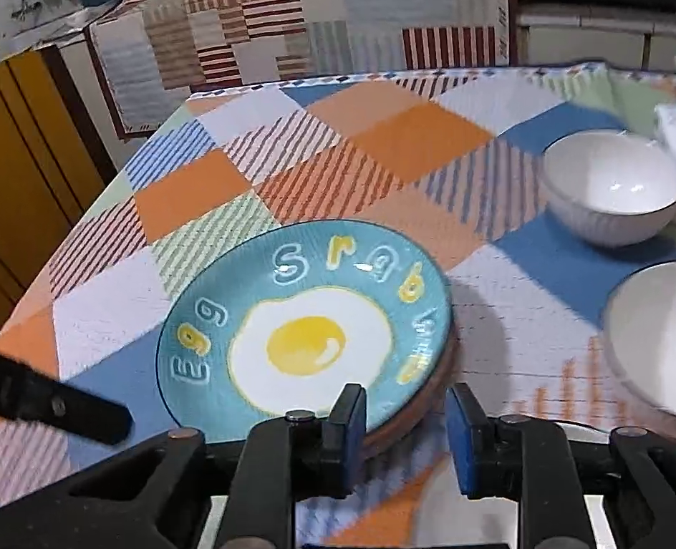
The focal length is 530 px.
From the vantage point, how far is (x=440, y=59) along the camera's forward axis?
1.394 meters

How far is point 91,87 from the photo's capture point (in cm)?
173.1

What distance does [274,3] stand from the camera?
1390mm

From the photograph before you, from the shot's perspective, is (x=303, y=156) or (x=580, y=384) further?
(x=303, y=156)

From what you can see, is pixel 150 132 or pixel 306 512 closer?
pixel 306 512

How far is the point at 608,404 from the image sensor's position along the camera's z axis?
0.994ft

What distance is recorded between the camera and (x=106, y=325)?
46.8 centimetres

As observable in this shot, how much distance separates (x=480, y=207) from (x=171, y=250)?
0.308 metres

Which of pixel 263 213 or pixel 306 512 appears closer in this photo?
pixel 306 512

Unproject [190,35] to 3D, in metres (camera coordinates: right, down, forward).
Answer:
(-0.482, -0.746, 1.522)

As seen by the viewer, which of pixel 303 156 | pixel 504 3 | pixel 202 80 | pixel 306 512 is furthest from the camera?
pixel 202 80

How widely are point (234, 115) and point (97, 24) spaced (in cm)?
125.1

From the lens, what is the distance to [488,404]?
32.6 cm

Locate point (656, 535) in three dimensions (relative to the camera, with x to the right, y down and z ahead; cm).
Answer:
(3.9, 3.4, 5.3)

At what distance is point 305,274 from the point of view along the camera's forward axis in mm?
418

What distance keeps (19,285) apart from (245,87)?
0.468m

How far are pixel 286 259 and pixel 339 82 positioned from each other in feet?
1.335

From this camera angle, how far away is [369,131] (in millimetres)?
613

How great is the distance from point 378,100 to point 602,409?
0.497 meters

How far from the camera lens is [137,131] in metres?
1.828

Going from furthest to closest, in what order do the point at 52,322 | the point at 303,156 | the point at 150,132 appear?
1. the point at 150,132
2. the point at 303,156
3. the point at 52,322

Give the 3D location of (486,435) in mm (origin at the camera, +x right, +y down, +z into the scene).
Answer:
(28, 31, 95)

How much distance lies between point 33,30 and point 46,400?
2563 mm
